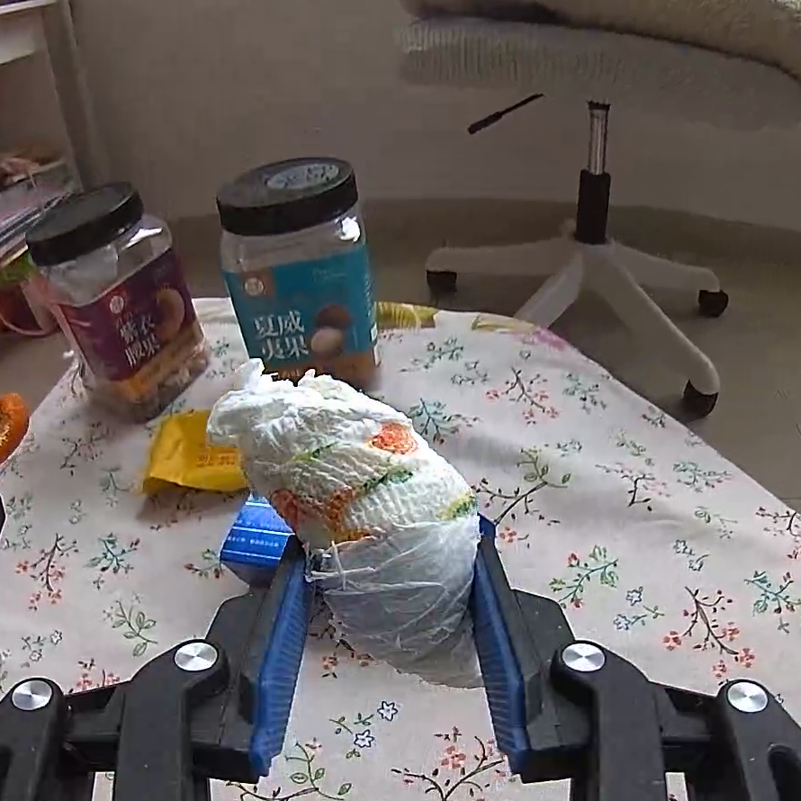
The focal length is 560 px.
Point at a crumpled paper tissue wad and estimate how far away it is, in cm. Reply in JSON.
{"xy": [366, 515], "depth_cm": 10.4}
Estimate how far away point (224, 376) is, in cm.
43.9
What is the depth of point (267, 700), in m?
0.074
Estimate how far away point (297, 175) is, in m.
0.344
